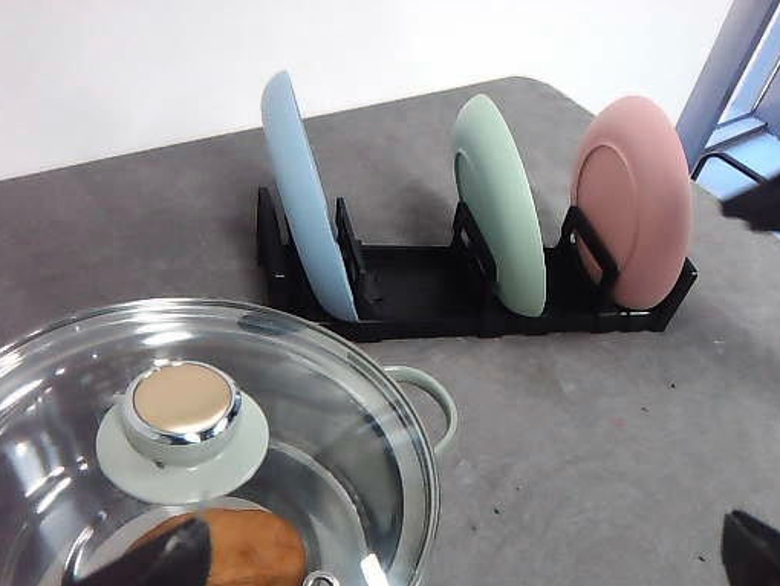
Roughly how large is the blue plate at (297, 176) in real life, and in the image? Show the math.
Physical span ≈ 17.5 cm
Opposite edges: (269, 83), (338, 317)
Apparent span = √((338 − 269)² + (317 − 83)²) = 244 px
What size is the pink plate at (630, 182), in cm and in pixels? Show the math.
Physical span ≈ 17.0 cm
Opposite edges: (601, 114), (674, 282)
Apparent span = √((674 − 601)² + (282 − 114)²) = 183 px
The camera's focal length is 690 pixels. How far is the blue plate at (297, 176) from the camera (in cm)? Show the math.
Depth = focal length × physical span / apparent span = 690 × 17.5 / 244 = 49.5 cm
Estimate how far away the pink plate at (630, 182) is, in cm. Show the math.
Depth = focal length × physical span / apparent span = 690 × 17.0 / 183 = 64.1 cm
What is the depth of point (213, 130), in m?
0.795
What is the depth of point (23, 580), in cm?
37.0
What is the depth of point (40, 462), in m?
0.373
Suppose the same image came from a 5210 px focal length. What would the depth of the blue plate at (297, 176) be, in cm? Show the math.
Depth = focal length × physical span / apparent span = 5210 × 17.5 / 244 = 373.7 cm
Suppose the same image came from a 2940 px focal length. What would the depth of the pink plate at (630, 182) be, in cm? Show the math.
Depth = focal length × physical span / apparent span = 2940 × 17.0 / 183 = 273.1 cm
